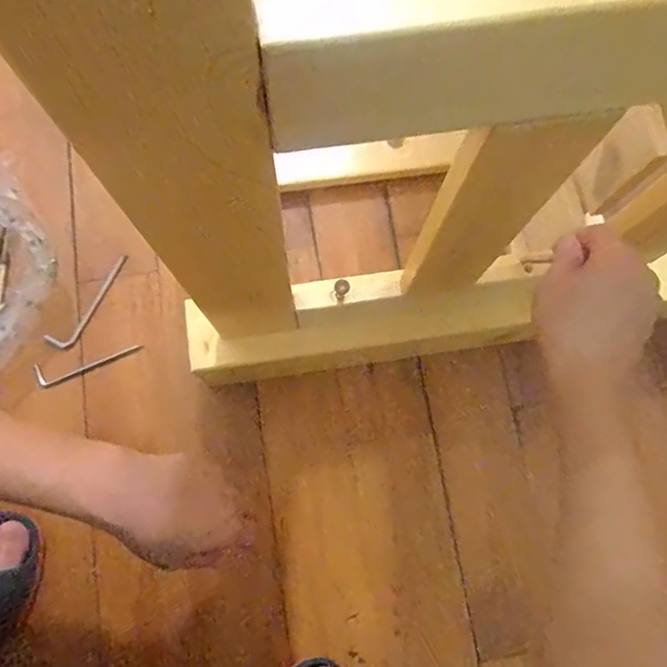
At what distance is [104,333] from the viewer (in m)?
0.591

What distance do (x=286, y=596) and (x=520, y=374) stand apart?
1.092 ft

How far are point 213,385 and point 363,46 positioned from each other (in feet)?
1.532

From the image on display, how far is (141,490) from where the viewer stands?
35.5cm

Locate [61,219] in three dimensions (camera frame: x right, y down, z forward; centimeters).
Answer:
(-34.4, -14.4, 69.5)

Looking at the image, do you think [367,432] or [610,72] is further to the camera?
[367,432]

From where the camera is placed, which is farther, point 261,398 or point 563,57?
point 261,398

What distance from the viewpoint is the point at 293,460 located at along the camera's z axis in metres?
0.581

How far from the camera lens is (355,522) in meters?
0.566

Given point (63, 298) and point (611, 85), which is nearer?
point (611, 85)

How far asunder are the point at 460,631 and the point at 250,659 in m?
0.201

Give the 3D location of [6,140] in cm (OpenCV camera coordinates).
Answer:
(-38.1, -22.4, 63.9)

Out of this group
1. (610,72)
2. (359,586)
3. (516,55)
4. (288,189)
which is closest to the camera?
(516,55)

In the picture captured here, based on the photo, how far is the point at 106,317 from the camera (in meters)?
0.592

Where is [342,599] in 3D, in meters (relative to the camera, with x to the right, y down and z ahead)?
(0.009, 0.262, 0.543)

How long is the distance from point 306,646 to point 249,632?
2.23 inches

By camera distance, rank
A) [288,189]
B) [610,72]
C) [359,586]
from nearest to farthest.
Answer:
[610,72] → [359,586] → [288,189]

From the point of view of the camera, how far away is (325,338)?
19.50 inches

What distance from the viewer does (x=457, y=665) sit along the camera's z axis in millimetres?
515

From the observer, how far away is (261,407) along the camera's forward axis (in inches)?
23.31

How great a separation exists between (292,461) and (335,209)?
11.26 inches

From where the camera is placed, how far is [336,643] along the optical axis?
526 mm

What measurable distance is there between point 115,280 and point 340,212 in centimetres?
26.1
